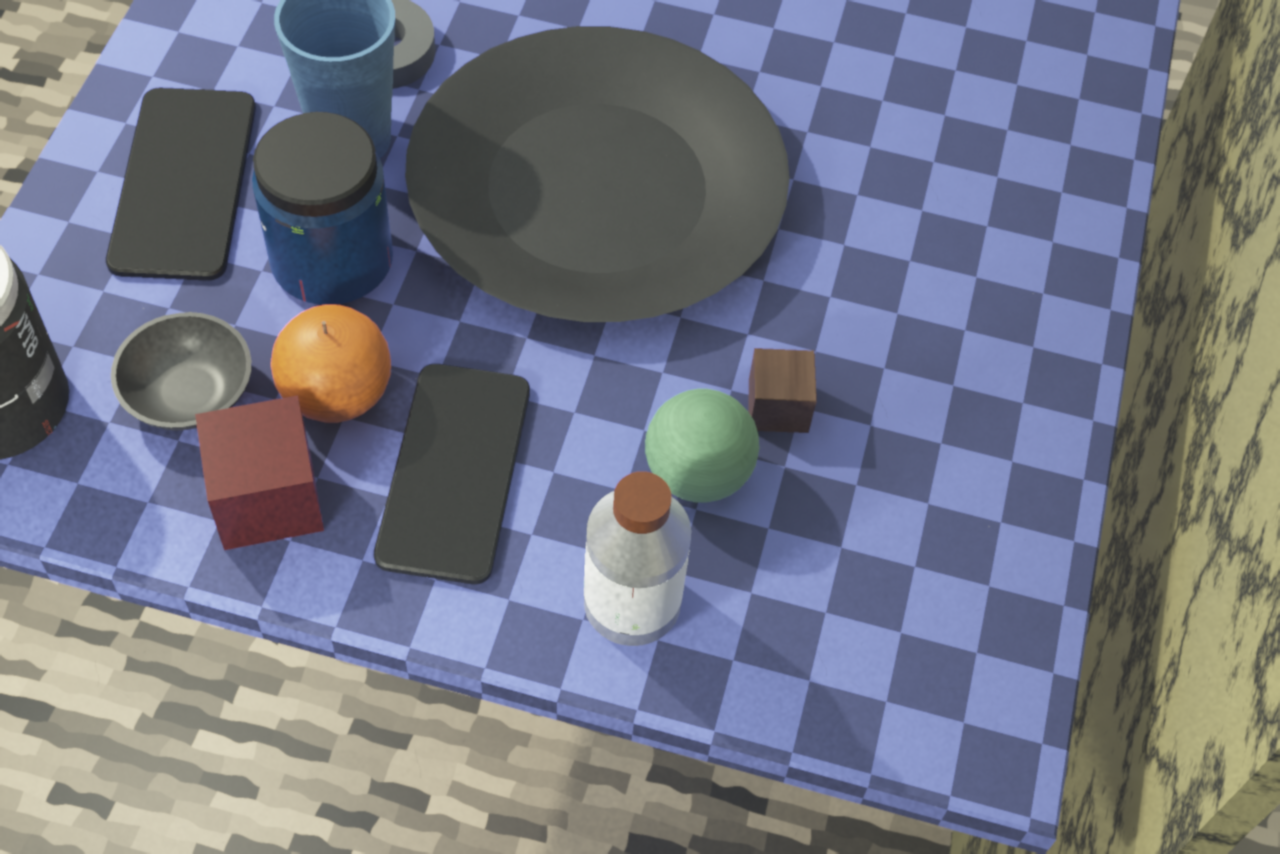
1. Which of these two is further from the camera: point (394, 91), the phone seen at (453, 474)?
Point (394, 91).
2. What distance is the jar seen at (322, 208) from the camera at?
101.5 cm.
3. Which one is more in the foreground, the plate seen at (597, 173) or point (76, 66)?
The plate seen at (597, 173).
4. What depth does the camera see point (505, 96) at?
118.1 cm.
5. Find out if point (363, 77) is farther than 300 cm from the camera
Nope.
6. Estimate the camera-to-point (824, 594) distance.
100.6 cm.
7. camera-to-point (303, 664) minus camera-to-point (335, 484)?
78.0 cm.
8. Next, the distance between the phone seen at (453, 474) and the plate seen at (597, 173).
25.1 cm.
